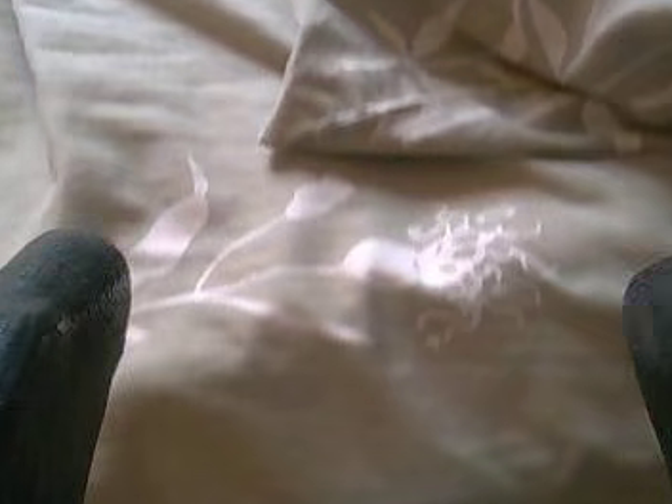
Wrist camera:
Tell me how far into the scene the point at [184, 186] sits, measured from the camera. 11.8 in
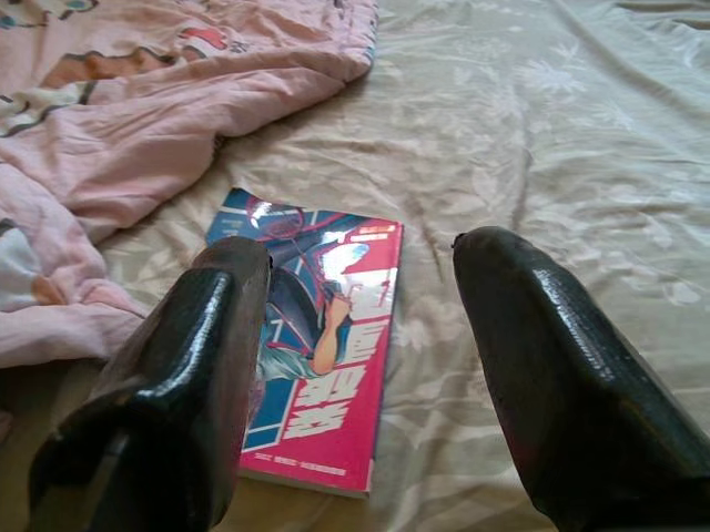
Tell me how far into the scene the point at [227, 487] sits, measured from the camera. 2.7 in
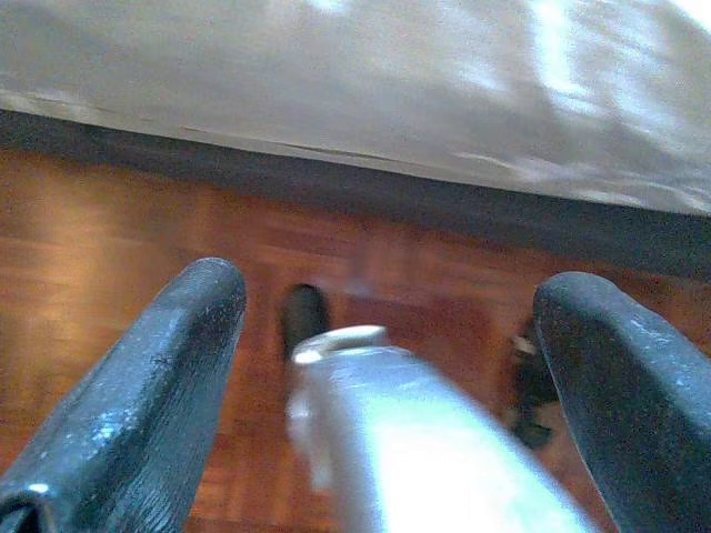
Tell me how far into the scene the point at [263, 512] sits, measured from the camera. 26.4 in
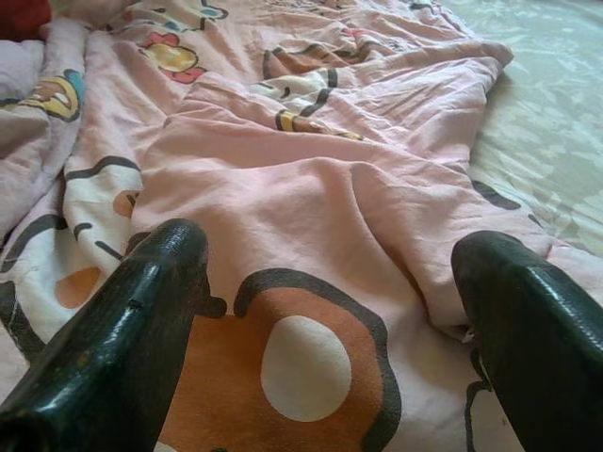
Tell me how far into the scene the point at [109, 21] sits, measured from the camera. 24.3 in
